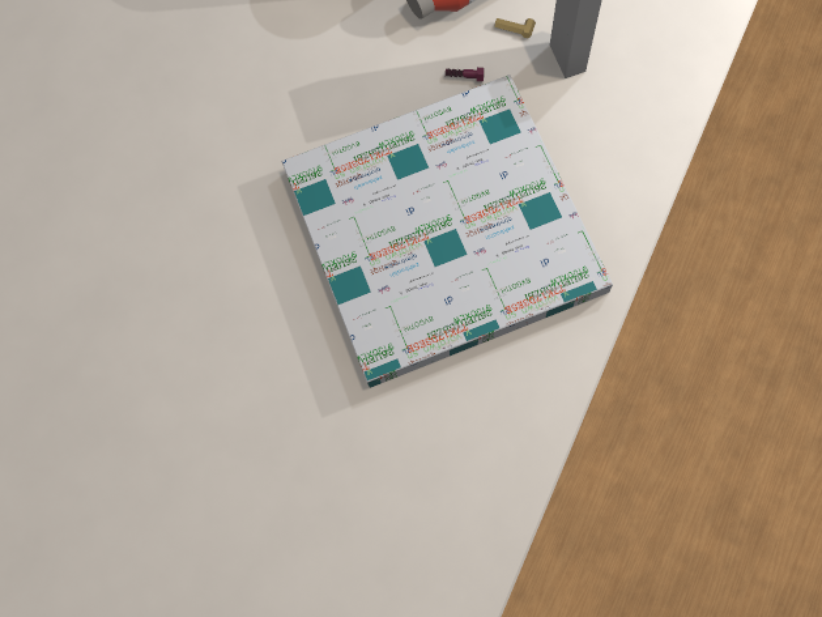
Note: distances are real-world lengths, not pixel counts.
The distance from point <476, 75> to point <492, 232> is 157mm.
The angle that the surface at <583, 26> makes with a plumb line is 0°.
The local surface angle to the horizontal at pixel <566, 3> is 90°.
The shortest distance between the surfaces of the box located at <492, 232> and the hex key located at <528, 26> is 54mm.
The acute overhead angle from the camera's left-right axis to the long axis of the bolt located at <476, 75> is 6°.
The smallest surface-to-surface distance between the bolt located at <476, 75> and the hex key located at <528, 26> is 44mm.
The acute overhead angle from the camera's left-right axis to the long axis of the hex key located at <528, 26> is 19°.
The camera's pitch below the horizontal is 73°.
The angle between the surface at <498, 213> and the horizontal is 0°.
